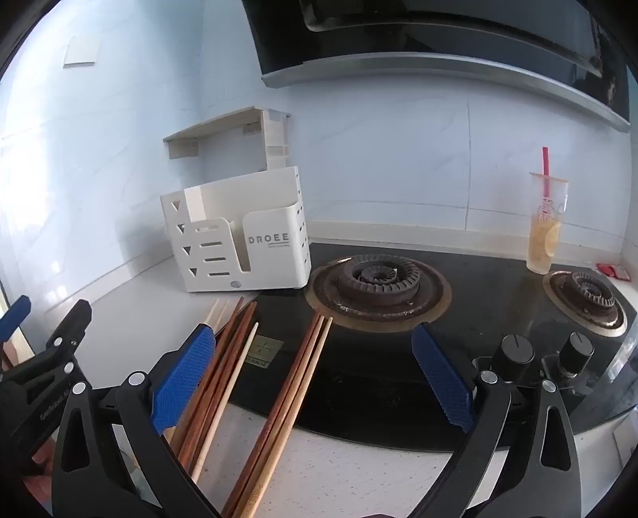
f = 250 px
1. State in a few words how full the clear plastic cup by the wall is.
partly full
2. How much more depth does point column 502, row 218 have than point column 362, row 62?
approx. 9.2 cm
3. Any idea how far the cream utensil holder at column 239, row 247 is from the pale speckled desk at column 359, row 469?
approx. 30.0 cm
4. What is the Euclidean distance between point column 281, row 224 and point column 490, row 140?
approx. 45.2 cm
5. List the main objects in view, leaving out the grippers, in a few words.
gas cooktop, range hood, chopsticks, white plastic holder, drink cup with straw
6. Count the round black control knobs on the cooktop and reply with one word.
Two
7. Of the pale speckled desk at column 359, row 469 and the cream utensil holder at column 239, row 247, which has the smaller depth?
the pale speckled desk
